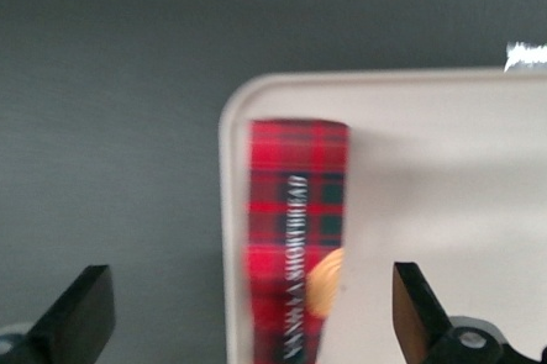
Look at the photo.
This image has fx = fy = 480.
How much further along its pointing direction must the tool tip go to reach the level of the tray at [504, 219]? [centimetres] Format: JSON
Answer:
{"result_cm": 13.3}
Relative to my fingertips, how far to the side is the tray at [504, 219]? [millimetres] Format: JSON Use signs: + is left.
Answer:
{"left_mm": -152}
